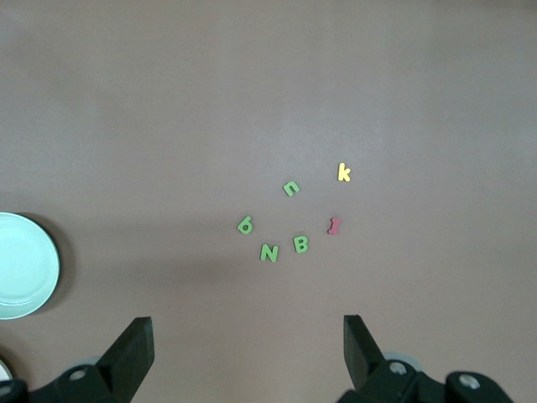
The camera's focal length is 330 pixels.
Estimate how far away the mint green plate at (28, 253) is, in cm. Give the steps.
Actual size ≈ 17.5 cm
Opposite edges: (29, 220), (29, 313)
Size in pixels = 313 − 220 = 93 px
Distance = focal length × actual size ÷ size in pixels = 330 × 17.5 ÷ 93 = 62.1 cm
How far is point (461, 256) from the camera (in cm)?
64.7
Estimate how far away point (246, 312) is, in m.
0.64
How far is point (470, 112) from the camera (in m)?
0.63
